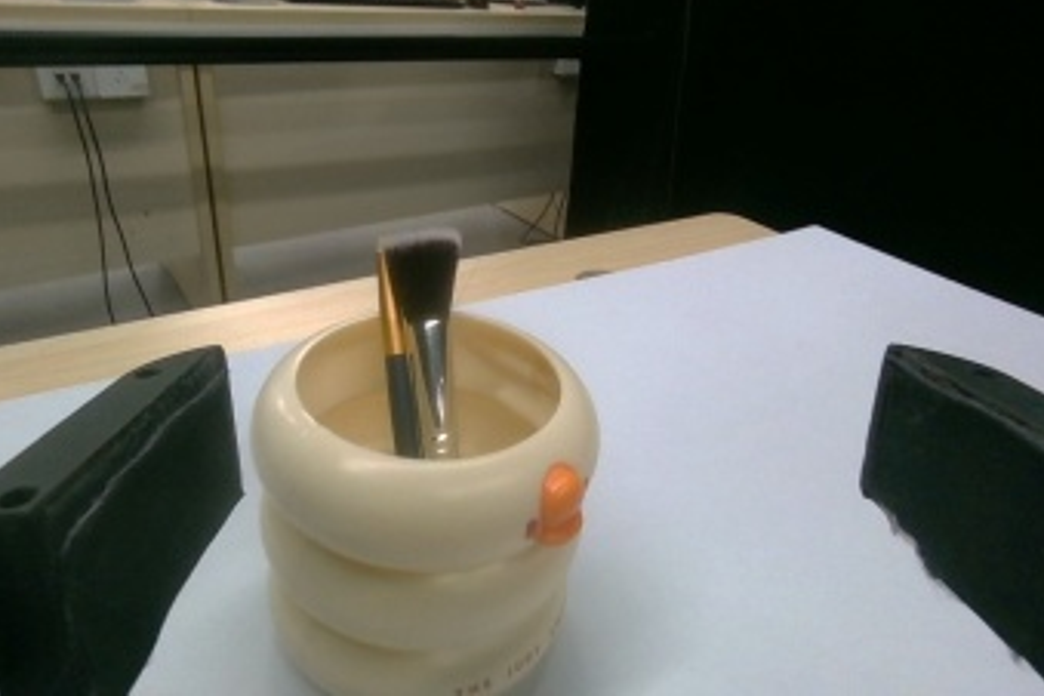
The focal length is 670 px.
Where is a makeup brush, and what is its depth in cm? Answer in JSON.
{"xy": [420, 250], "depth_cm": 21.6}
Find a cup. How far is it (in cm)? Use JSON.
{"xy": [420, 549], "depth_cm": 16.5}
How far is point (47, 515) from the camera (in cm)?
5.7
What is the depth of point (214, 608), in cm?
23.4
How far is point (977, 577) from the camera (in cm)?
7.6
